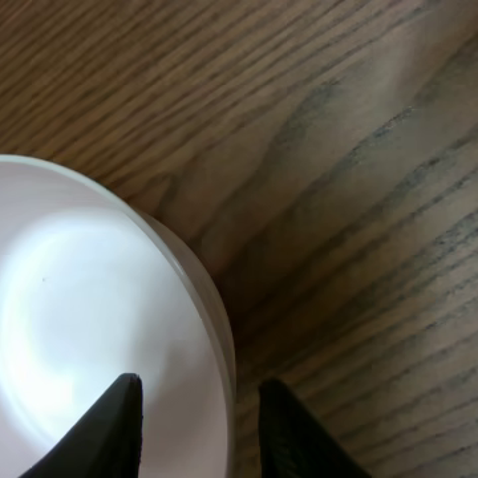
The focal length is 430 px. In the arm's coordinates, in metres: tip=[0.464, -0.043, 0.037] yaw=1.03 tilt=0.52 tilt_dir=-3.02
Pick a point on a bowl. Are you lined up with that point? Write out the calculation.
Bowl: at (29, 292)
Going straight down, the gripper lands at: (245, 342)
Error right in the picture ≈ -0.073 m
Error up in the picture ≈ 0.012 m
Picture right, in the arm's axes = (cos(yaw), sin(yaw)) = (cos(1.03), sin(1.03)) = (0.515, 0.857)
Picture up, in the arm's axes = (-sin(yaw), cos(yaw)) = (-0.857, 0.515)
Move = error right · picture right + error up · picture up = -0.073 · (0.515, 0.857) + 0.012 · (-0.857, 0.515) = (-0.048, -0.056) m
New position = tip + move = (0.464, -0.043) + (-0.048, -0.056) = (0.416, -0.099) m
Distance to move = √((-0.048)² + (-0.056)²) = 0.074 m
Lined up (within 0.02 m)? 0.074 ≥ 0.02, so no
